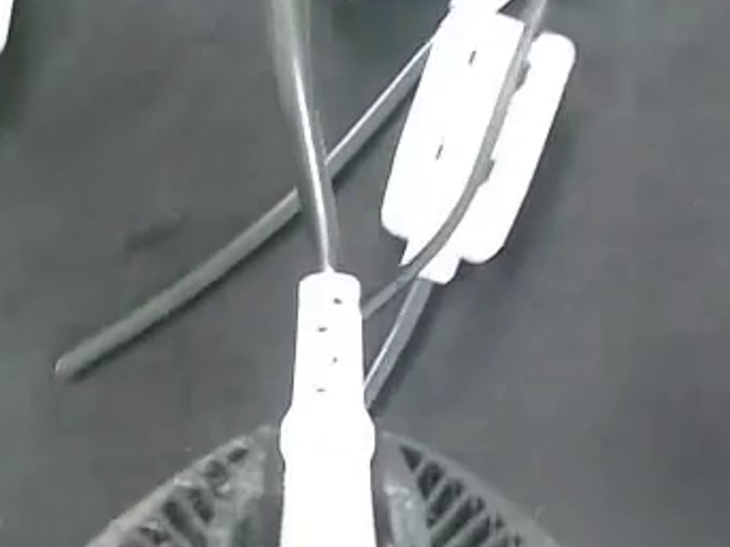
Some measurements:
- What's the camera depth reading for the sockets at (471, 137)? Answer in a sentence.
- The camera is 21.3 cm from the sockets at (471, 137).
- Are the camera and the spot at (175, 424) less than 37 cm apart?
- Yep.
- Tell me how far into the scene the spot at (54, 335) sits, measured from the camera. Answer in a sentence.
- The camera is 23.4 cm from the spot at (54, 335).
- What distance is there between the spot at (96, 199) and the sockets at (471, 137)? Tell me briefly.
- Estimated: 9.1 cm.
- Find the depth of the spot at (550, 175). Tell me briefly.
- Roughly 23.2 cm.
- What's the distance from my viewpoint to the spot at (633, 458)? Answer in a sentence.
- The depth is 22.6 cm.
